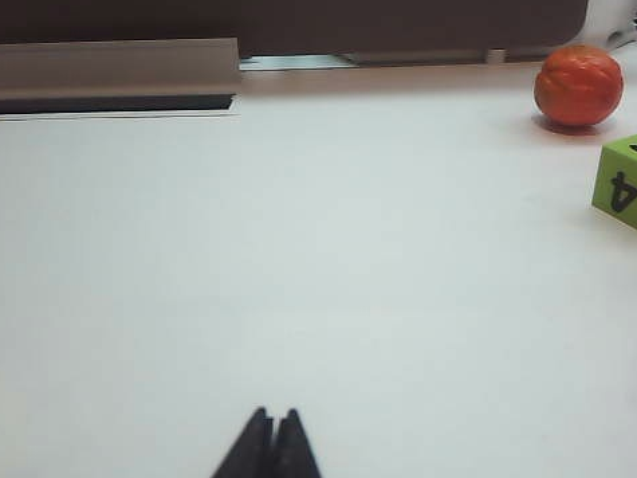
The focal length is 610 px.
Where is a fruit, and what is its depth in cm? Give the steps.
Position in the image: (578, 81)
Endpoints: (578, 46), (578, 125)
Size in the image = 125 − 46 = 79 px
True size ≈ 7.2 cm
Depth = focal length × true size / size in the image = 610 × 7.2 / 79 = 55.6 cm
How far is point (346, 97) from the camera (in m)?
0.69
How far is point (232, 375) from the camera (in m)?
0.32
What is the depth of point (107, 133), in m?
0.62
